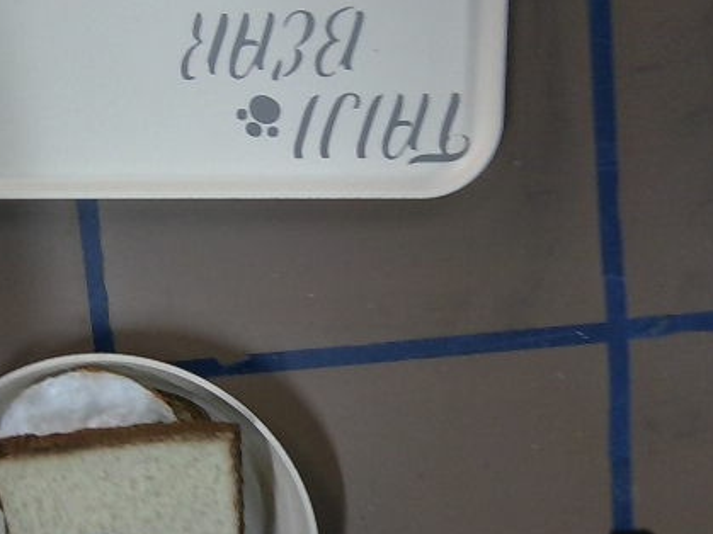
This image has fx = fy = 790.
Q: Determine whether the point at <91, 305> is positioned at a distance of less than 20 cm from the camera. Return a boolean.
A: false
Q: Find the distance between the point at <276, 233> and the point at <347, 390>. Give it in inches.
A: 3.3 in
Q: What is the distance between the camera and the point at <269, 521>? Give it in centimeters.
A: 38.9 cm
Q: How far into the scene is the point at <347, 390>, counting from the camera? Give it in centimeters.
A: 38.4 cm
